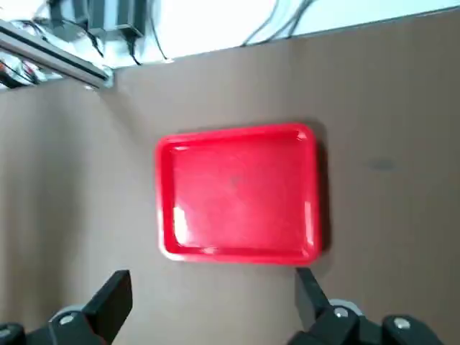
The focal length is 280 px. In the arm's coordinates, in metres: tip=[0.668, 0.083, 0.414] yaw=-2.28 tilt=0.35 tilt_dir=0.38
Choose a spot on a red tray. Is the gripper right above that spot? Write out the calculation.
Red tray: pixel (237, 190)
Going straight down, the gripper lands at: (292, 210)
Gap right in the picture ≈ -0.112 m
Gap up in the picture ≈ 0.041 m
Picture right, in the arm's axes = (cos(yaw), sin(yaw)) = (cos(-2.28), sin(-2.28)) = (-0.651, -0.759)
Picture up, in the arm's axes = (-sin(yaw), cos(yaw)) = (0.759, -0.651)
Move = gap right × picture right + gap up × picture up = -0.112 × (-0.651, -0.759) + 0.041 × (0.759, -0.651) = (0.104, 0.058) m
New position = tip + move = (0.668, 0.083) + (0.104, 0.058) = (0.772, 0.141) m
Distance to move = √(0.104² + 0.058²) = 0.119 m
Lined up (within 0.02 m)? 0.119 ≥ 0.02, so no
